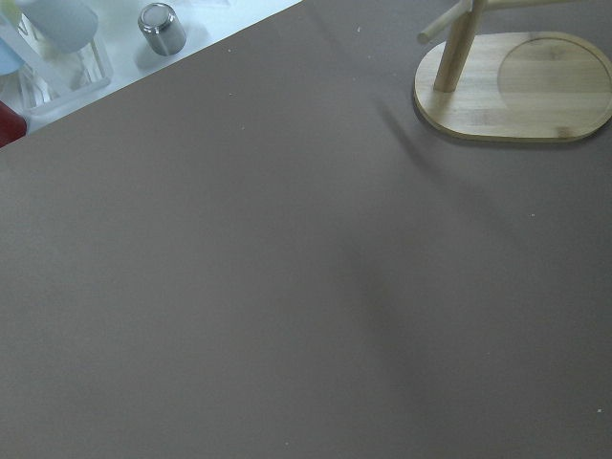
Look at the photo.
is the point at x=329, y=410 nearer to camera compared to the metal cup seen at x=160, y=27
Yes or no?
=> Yes
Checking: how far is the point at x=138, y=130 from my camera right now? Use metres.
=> Roughly 0.529 metres
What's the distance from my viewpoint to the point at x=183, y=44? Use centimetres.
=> Roughly 68.4 centimetres
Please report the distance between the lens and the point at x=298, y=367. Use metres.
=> Roughly 0.431 metres
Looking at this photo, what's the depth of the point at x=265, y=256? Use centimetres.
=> Roughly 46.8 centimetres
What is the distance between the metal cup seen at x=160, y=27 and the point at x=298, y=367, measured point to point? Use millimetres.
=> Roughly 515 millimetres
